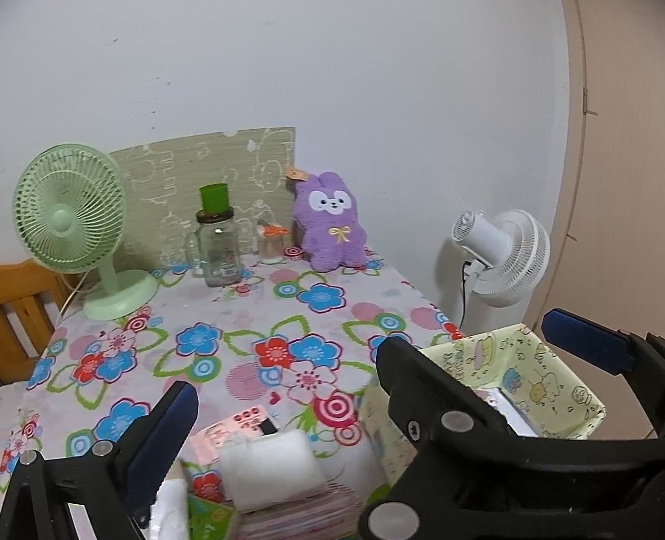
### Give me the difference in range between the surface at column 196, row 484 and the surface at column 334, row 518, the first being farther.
~30 millimetres.

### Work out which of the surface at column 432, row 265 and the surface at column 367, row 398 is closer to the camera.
The surface at column 367, row 398.

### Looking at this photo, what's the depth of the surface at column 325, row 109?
~613 millimetres.

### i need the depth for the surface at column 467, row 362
~284 millimetres.

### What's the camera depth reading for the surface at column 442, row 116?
~713 millimetres.

